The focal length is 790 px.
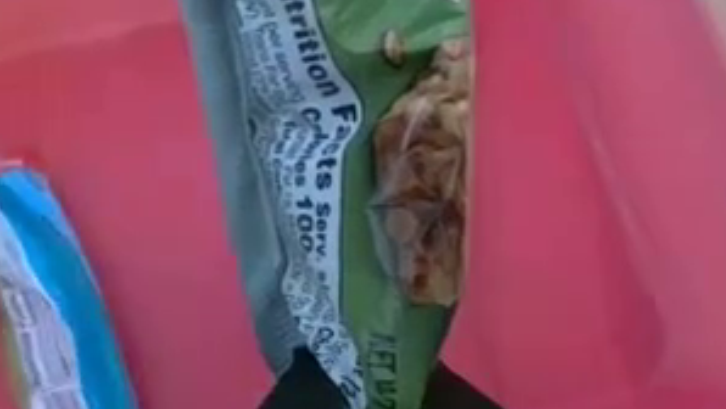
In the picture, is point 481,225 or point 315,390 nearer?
point 315,390

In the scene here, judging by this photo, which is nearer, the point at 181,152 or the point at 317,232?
the point at 317,232

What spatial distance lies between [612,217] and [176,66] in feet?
0.509

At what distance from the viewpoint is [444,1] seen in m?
0.088

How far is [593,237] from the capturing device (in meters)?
0.273

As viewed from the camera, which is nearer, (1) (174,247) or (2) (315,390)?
(2) (315,390)

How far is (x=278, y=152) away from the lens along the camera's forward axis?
89 millimetres

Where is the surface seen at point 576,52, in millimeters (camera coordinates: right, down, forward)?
(73, -53, 286)

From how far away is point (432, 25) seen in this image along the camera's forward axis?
0.287 feet

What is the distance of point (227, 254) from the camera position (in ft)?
0.838

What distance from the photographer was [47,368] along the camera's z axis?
8.38 inches

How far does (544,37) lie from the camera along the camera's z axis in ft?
0.944

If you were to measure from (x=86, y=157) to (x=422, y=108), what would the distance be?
0.197 m

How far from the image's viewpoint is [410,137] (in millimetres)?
87

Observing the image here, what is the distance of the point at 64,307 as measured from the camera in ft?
0.718

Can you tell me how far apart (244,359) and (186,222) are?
4.9 cm

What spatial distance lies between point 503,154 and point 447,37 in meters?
0.191

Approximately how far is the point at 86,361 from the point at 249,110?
0.153m

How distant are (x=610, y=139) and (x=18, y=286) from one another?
19.3 centimetres

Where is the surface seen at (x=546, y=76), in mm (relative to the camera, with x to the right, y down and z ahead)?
(63, -44, 284)

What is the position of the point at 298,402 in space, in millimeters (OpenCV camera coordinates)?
(-7, 22, 86)
